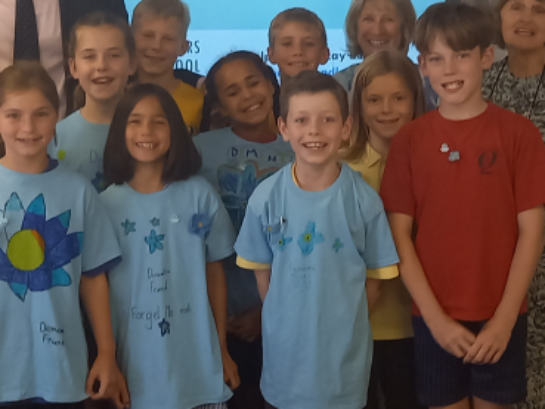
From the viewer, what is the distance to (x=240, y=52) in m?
2.47

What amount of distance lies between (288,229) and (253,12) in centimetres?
141

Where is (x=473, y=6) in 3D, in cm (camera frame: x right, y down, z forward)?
(47, -46, 213)

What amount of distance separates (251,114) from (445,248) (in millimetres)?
617

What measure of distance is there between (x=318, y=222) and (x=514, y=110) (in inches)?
25.2

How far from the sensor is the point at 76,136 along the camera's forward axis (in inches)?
90.0

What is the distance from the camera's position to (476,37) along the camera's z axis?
206 cm

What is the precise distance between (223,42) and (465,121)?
139 cm

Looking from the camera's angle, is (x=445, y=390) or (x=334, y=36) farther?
(x=334, y=36)

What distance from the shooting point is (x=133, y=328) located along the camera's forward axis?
215 centimetres

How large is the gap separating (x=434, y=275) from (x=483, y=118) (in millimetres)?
369

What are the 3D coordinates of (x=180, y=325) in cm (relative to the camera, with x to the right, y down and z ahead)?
(-20, 27, 215)

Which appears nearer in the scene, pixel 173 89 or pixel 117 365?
pixel 117 365

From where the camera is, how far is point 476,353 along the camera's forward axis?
207cm

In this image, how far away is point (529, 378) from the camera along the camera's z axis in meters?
2.41

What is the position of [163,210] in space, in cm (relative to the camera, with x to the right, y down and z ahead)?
(-24, 1, 212)

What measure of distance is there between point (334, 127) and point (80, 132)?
2.14ft

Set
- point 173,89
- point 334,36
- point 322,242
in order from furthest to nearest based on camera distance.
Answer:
1. point 334,36
2. point 173,89
3. point 322,242

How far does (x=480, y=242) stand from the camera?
6.79 ft

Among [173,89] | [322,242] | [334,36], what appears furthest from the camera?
[334,36]

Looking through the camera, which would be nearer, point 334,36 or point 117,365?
point 117,365

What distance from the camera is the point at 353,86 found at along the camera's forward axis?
238 centimetres

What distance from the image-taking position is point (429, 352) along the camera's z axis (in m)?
2.14
